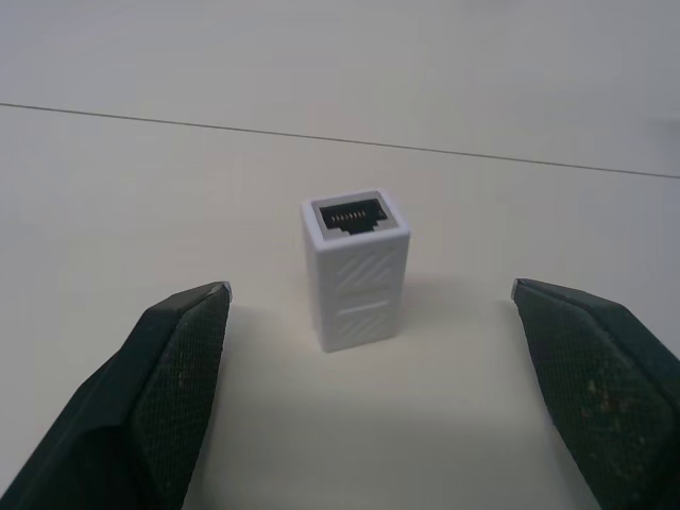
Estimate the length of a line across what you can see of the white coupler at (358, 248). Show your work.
True size ≈ 3.6 cm
Endpoints: (352, 193), (370, 342)
Apparent size = sqrt((370 - 352)^2 + (342 - 193)^2) = 150 px
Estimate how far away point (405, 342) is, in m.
0.101
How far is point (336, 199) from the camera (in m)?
0.090
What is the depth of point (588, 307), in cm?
7.2
